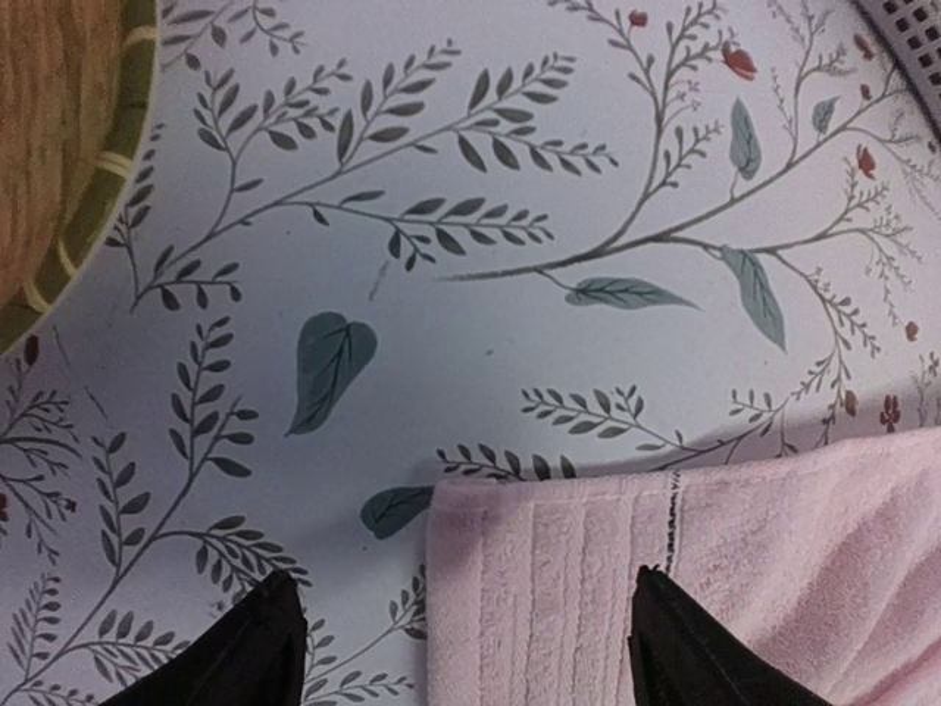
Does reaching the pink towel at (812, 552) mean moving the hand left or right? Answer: Right
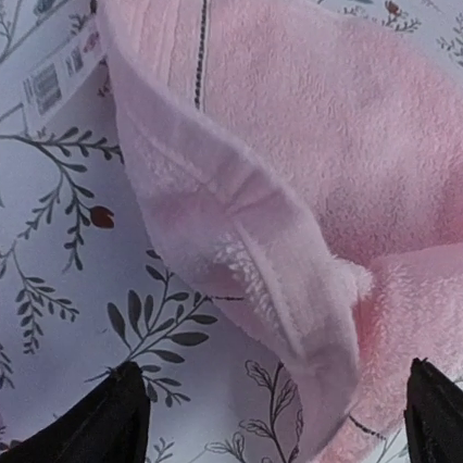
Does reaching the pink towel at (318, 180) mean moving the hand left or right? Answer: Right
